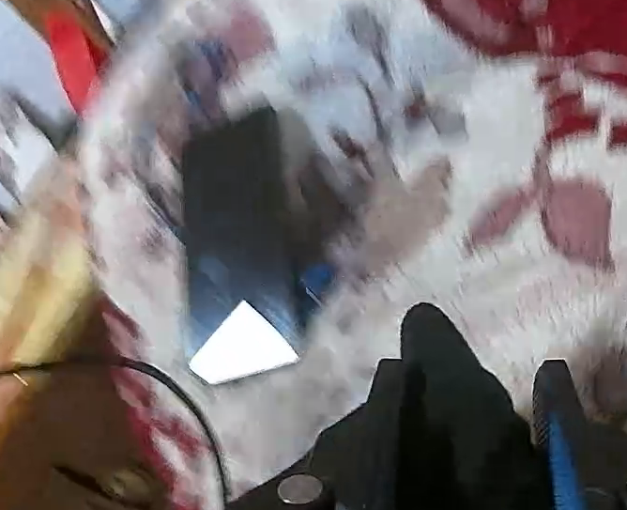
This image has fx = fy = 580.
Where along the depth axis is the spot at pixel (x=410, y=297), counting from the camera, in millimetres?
248 mm.
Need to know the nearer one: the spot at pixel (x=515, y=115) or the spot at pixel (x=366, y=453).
The spot at pixel (x=366, y=453).
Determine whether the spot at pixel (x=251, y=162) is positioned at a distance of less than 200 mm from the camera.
No.
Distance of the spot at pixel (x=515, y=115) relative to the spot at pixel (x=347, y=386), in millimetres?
166 mm.
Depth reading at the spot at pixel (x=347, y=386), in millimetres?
242 mm.
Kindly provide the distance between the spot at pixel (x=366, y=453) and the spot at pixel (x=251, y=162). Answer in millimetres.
269 mm.
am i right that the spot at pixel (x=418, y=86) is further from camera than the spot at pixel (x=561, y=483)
Yes.
